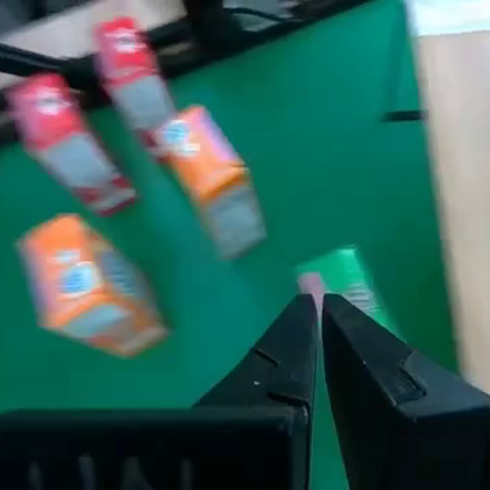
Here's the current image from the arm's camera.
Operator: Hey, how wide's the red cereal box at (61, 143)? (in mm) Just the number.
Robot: 46
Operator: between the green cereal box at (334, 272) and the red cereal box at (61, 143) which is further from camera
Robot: red cereal box
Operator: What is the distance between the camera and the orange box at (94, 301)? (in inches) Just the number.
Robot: 11.2
